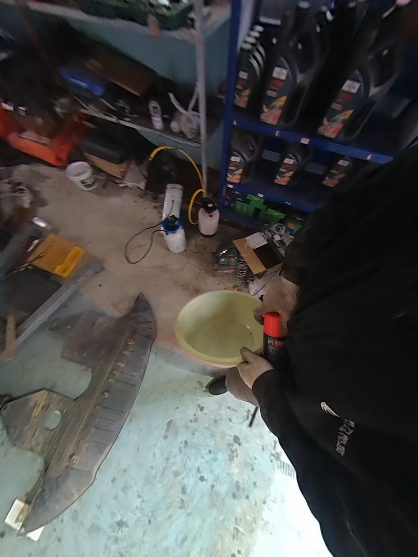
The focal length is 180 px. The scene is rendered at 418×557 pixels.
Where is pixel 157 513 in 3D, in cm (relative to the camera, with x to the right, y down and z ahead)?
(-31.3, 142.7, 107.4)

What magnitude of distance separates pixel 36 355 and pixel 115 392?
0.707m

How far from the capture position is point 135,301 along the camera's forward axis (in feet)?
4.777

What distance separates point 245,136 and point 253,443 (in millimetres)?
1938

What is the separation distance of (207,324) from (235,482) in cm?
113.9

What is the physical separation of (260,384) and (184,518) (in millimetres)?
1362

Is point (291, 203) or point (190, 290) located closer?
point (291, 203)

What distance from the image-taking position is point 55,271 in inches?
58.47

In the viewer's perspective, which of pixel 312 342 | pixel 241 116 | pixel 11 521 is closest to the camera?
pixel 312 342

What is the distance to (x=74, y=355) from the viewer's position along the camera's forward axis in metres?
1.302

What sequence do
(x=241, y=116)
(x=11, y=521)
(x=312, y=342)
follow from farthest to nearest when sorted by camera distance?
(x=11, y=521), (x=241, y=116), (x=312, y=342)

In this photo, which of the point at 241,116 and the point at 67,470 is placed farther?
the point at 67,470

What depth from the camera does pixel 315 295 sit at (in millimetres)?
302

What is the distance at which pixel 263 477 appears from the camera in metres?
1.124

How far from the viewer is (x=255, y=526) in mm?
1050

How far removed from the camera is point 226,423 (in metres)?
1.218

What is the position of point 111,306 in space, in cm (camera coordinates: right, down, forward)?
(-82.0, 23.3, 148.8)

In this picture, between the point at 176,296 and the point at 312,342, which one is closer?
the point at 312,342

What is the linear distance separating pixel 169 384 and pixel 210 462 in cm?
54.0

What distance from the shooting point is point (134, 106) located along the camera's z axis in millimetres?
1243

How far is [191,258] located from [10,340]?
4.644 ft

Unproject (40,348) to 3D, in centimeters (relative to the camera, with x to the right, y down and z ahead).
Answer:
(-130.0, 54.2, 136.5)

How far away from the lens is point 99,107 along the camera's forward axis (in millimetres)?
1258
